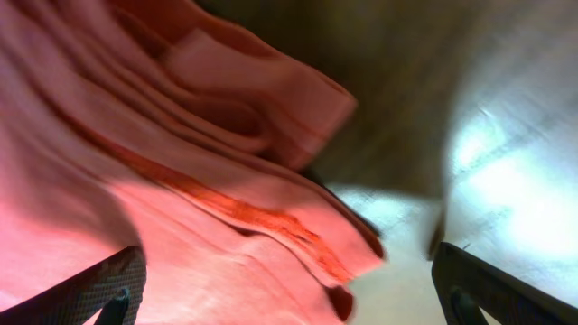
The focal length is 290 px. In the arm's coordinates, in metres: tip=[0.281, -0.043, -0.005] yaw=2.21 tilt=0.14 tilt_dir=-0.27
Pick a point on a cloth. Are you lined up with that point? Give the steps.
Cloth: at (167, 120)
Spot straight below the gripper: (286, 263)
Error right in the image ≈ -0.022 m
Error up in the image ≈ 0.055 m
Image right, in the arm's axes = (cos(yaw), sin(yaw)) = (cos(2.21), sin(2.21)) = (-0.597, 0.803)
Image up, in the arm's axes = (-sin(yaw), cos(yaw)) = (-0.803, -0.597)
Move = error right × image right + error up × image up = -0.022 × (-0.597, 0.803) + 0.055 × (-0.803, -0.597) = (-0.031, -0.051) m
Goal = tip + move = (0.281, -0.043) + (-0.031, -0.051) = (0.250, -0.094) m
Distance to move = √((-0.031)² + (-0.051)²) = 0.060 m
Lined up (within 0.02 m)? 0.060 ≥ 0.02, so no
